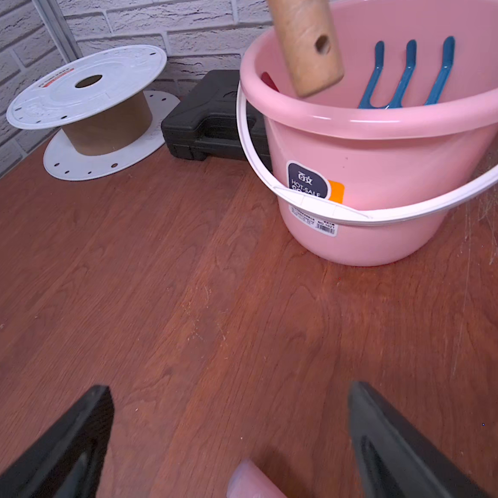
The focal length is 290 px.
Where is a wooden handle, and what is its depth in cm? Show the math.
Location: (297, 2)
Endpoints: (279, 41), (333, 25)
Size in the image = sqrt((333 - 279)^2 + (41 - 25)^2) = 56 px
Physical size ≈ 2.5 cm
Distance = focal length * physical size / size in the image = 290 * 2.5 / 56 = 12.9 cm
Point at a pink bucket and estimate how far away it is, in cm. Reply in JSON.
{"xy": [386, 163], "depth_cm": 17.6}
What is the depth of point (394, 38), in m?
0.274
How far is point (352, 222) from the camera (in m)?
0.215
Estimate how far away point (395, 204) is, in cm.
20.1
